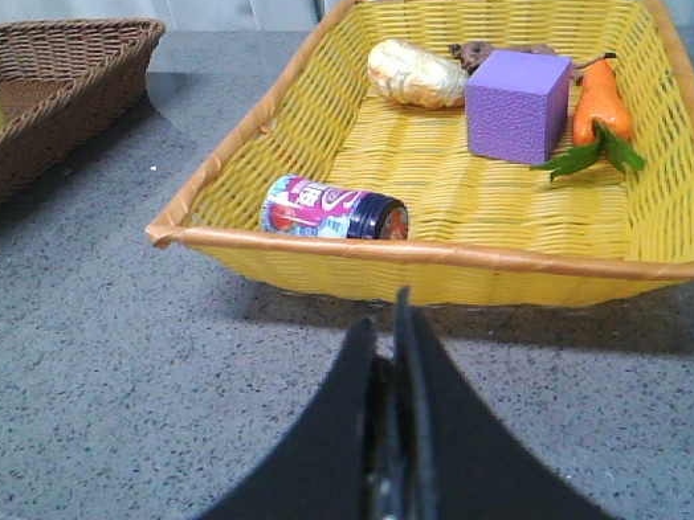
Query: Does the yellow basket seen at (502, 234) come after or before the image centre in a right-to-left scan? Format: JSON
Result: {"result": "before"}
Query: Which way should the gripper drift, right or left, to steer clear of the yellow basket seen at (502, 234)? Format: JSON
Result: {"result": "left"}
